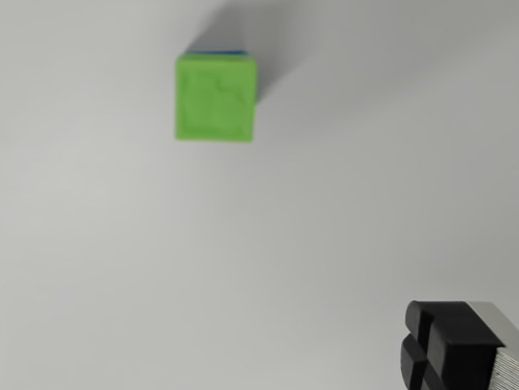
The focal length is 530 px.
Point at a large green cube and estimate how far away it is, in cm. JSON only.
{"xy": [215, 95], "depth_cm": 35.6}
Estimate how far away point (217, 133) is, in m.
0.36
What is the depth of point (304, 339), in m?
0.53
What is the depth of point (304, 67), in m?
0.45
